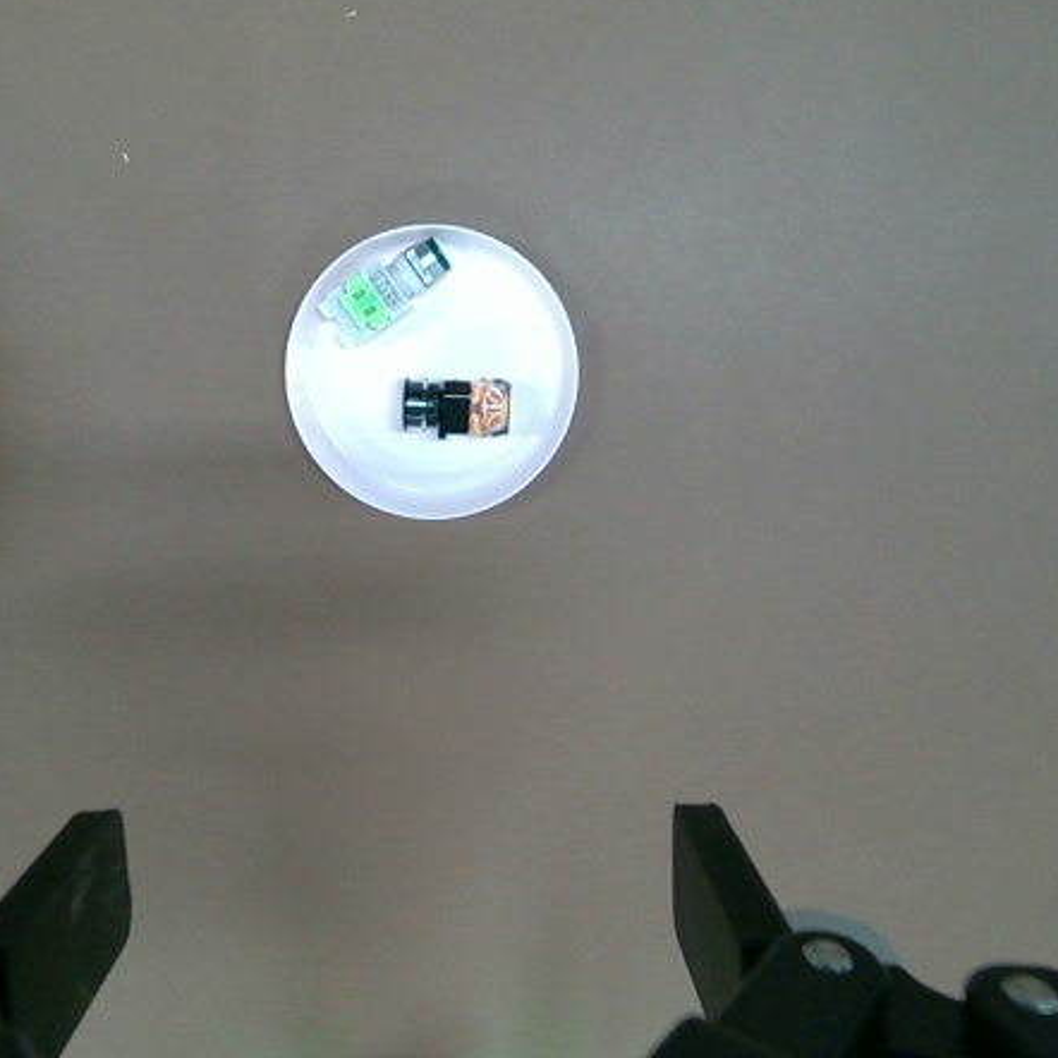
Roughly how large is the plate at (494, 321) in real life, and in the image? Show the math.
Real size ≈ 18.4 cm
Opposite edges: (432, 226), (432, 518)
Size in the image = 518 - 226 = 292 px
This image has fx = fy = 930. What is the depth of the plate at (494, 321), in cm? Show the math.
Distance = focal length · real size / size in the image = 930 · 18.4 / 292 = 58.6 cm
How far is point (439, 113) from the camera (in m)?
0.574
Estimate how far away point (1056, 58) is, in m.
0.555
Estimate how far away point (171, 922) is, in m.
0.675
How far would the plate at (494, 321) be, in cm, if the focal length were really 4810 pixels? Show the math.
Distance = focal length · real size / size in the image = 4810 · 18.4 / 292 = 303.1 cm
